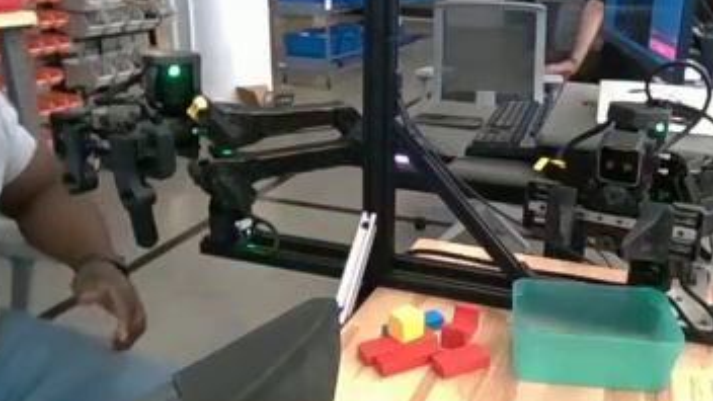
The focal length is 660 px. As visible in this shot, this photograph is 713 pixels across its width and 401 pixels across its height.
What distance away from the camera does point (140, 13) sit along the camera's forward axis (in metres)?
3.807

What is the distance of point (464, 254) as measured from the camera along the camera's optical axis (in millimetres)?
958

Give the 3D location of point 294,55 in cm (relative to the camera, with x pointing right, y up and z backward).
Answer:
(-43.9, 109.3, -514.0)

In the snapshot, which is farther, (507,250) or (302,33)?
(302,33)

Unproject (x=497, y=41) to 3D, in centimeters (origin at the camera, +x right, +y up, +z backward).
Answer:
(48.6, 54.6, -222.1)

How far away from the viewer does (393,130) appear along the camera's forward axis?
2.710 feet

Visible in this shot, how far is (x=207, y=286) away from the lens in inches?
99.08

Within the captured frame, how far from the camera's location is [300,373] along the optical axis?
0.089 metres

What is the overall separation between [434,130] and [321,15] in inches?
150.69

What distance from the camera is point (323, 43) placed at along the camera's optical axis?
16.685 ft

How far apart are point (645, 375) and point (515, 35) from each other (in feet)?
5.660

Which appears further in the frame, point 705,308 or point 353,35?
point 353,35

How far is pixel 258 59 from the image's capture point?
3837mm

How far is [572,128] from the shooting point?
3.832 ft

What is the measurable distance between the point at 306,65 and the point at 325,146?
4336 millimetres

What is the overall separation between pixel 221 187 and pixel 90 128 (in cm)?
17.2

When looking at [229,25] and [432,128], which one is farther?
[229,25]

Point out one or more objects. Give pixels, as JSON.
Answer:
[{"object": "green tray", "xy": [596, 335]}]
